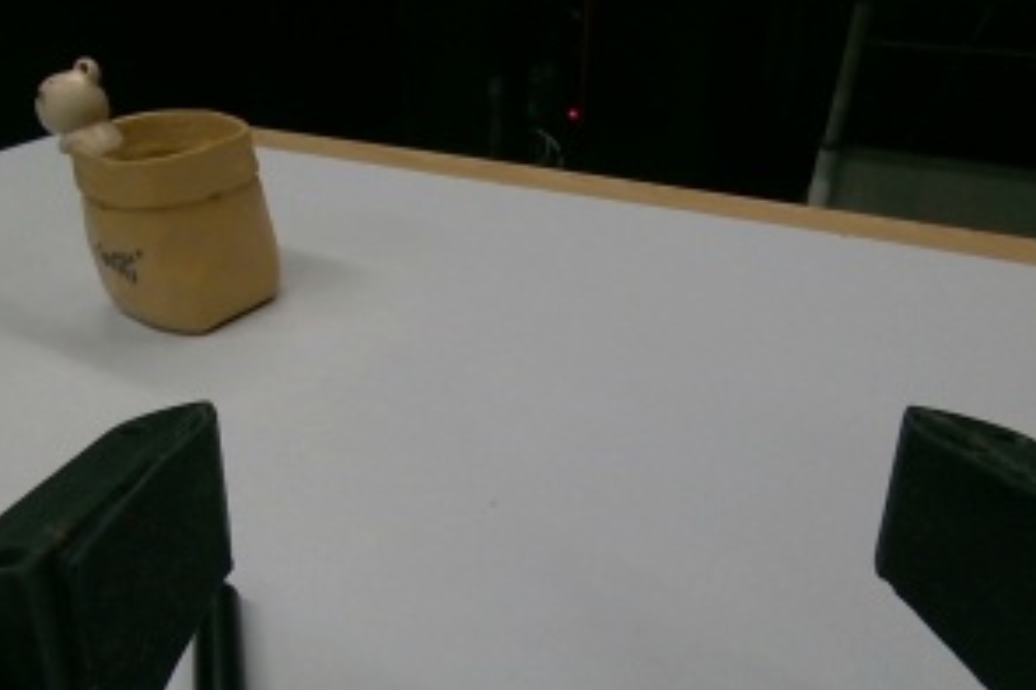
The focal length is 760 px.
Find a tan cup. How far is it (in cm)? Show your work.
Pixel: (180, 229)
Edge pixels: (88, 242), (265, 200)
Apparent size = √((265 - 88)² + (242 - 200)²) = 182 px
True size ≈ 7.7 cm
Depth = focal length × true size / apparent size = 760 × 7.7 / 182 = 32.2 cm
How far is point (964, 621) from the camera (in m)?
0.082
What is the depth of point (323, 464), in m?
0.253
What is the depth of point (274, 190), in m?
0.492
